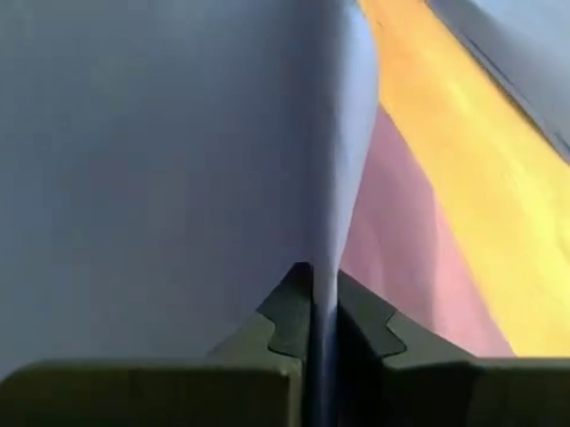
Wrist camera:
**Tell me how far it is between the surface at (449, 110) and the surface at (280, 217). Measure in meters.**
0.114 meters.

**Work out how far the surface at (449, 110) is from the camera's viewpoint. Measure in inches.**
8.1 inches.

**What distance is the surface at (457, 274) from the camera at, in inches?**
6.6 inches.

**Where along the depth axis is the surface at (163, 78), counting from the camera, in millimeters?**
192 millimeters.

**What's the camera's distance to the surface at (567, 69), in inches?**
9.0 inches.

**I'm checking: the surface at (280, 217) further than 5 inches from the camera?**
Yes.

